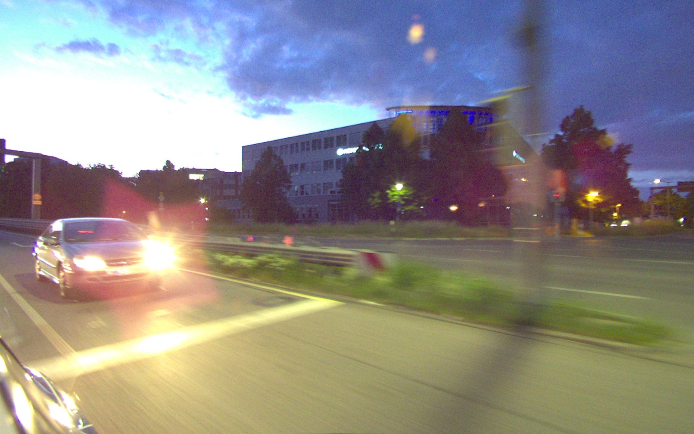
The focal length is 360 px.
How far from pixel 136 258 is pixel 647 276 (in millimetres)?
11813

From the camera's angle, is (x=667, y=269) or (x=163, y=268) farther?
(x=667, y=269)

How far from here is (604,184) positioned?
35.6 metres

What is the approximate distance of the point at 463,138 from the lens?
34.3 meters

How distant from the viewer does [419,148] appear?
34.4 m

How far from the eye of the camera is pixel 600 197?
36.0 m

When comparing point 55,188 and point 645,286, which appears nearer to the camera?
point 645,286

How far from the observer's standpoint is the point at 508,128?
536 cm

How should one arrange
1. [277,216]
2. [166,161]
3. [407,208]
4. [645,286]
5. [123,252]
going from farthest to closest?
[166,161] > [277,216] > [407,208] > [645,286] > [123,252]

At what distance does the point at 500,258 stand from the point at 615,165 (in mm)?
32197

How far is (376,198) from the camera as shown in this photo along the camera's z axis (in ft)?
112

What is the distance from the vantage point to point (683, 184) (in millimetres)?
54769

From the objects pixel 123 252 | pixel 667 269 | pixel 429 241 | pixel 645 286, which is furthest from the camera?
pixel 429 241

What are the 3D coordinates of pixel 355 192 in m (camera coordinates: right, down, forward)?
(1.68, -2.82, 44.06)

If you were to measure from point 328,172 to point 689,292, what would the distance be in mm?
53541

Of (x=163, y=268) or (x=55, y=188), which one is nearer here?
(x=163, y=268)

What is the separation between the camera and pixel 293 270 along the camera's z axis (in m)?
8.55

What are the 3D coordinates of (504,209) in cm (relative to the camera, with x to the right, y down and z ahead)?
(2067, -71, 4574)

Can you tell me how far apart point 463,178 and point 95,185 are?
57.0 metres

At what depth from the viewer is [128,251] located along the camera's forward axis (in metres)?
6.90

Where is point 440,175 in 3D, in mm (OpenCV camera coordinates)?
(9539, -3714, 34686)

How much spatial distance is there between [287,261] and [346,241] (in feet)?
44.2

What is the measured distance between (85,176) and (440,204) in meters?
56.2
